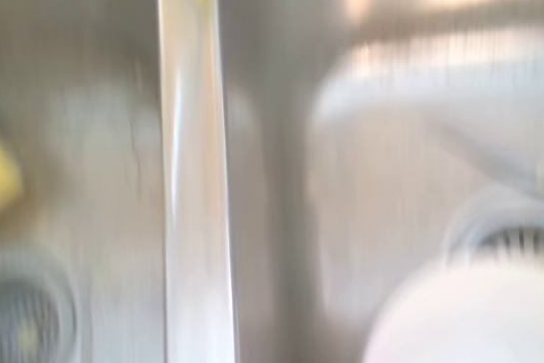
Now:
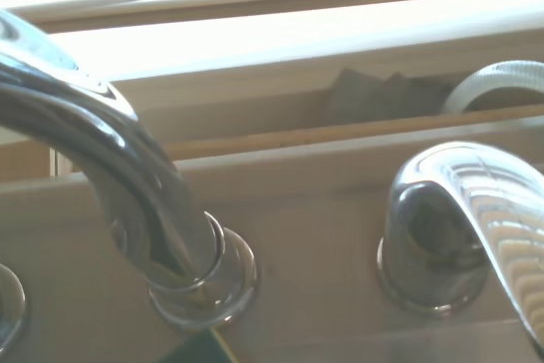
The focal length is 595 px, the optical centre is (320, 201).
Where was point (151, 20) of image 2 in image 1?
out of view
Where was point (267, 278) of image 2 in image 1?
out of view
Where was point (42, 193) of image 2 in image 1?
out of view
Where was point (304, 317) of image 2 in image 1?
out of view
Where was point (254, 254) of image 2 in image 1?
out of view
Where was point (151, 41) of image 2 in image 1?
out of view
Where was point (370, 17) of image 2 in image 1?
out of view
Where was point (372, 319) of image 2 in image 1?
out of view
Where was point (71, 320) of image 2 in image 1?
out of view
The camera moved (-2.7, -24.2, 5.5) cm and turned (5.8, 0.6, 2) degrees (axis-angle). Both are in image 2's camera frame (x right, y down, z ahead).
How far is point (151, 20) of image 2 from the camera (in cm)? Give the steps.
Same point in image 1: out of view, so can't triangulate
Estimated depth: about 38.9 cm
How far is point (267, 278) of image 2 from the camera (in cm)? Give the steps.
Same point in image 1: out of view, so can't triangulate
Estimated depth: about 27.6 cm
